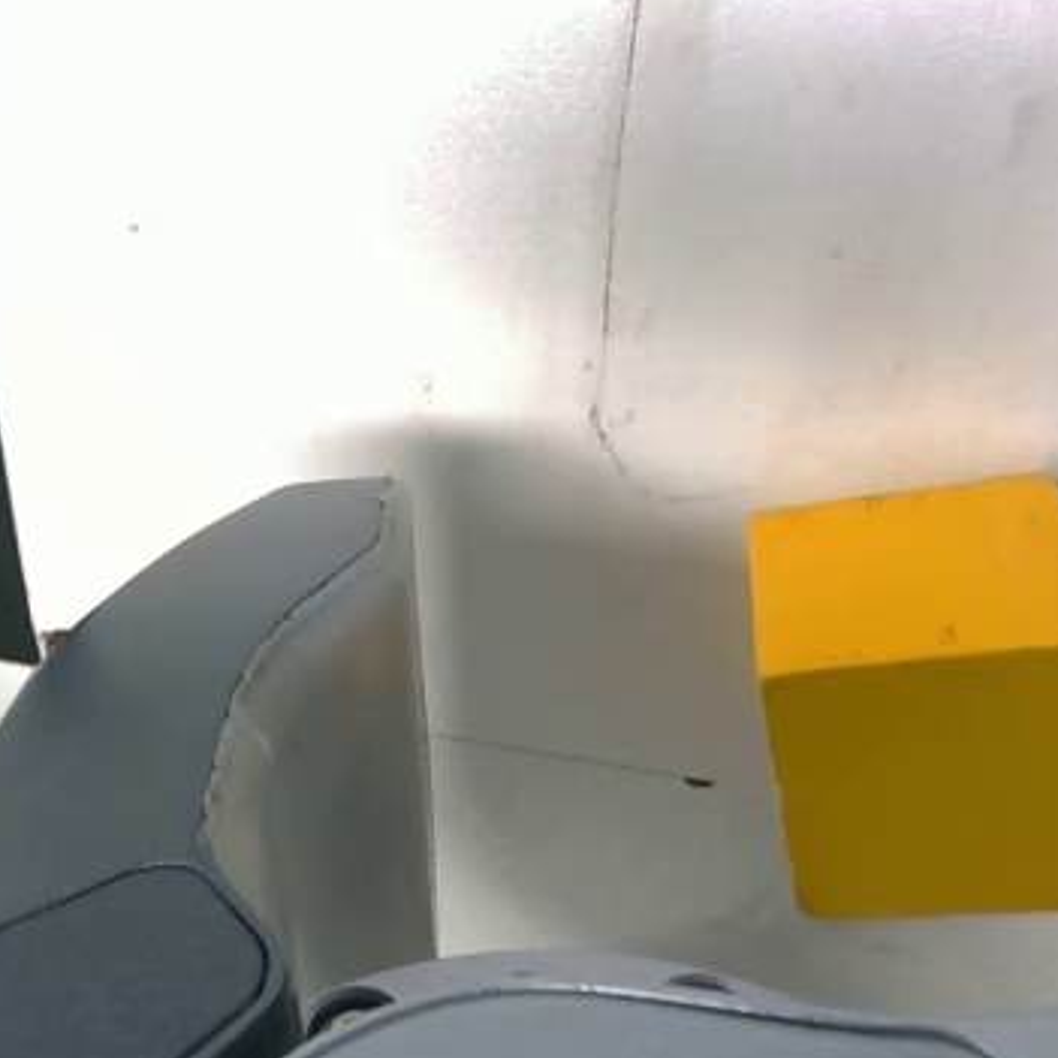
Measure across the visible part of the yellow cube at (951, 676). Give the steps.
Real size: about 5.5 cm
Endpoints: (938, 488), (969, 915)
Size in pixels = sqrt((969 - 938)^2 + (915 - 488)^2) = 428 px
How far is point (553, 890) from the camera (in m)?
0.215
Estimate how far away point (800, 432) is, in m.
0.160
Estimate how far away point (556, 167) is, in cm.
14.8
